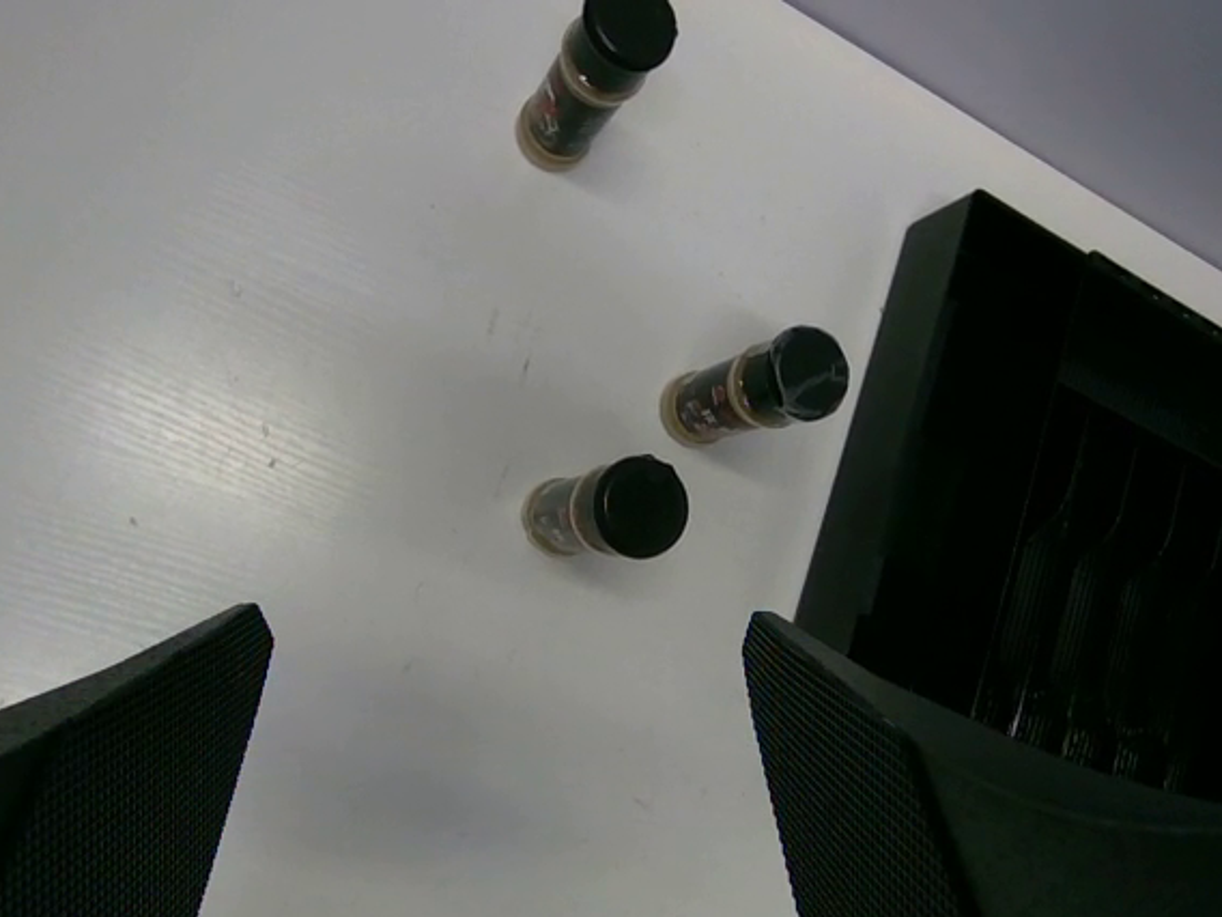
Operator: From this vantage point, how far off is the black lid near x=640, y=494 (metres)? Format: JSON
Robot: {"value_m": 0.328}
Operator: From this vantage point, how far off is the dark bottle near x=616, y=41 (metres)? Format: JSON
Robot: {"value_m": 0.330}
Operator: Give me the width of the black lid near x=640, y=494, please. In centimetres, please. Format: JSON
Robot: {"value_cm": 3.8}
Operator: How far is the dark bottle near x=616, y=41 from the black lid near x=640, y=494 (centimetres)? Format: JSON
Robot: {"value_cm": 17.9}
